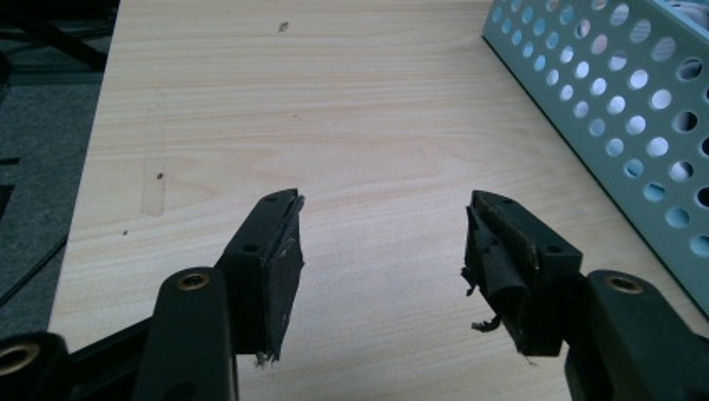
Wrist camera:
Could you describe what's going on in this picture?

Two black gripper fingers with worn, frayed pads reach in over a light wood-grain surface, with nothing held between them. A grey-green basket with rows of round holes stands at the upper right. Dark grey flooring shows past the left edge of the surface.

Tell me how far into the scene the surface at (452,181) sits, measured from the camera. (Unit: cm) Answer in a sentence.

The range from the camera to the surface at (452,181) is 19.6 centimeters.

Quick one: depth of the basket wall at (621,109), in cm? Answer in a sentence.

In camera coordinates, the basket wall at (621,109) has a depth of 18.6 centimeters.

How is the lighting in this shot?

Fairly even, slightly dim

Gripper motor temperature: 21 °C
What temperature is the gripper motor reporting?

21 °C

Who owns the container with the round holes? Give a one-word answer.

Unknown

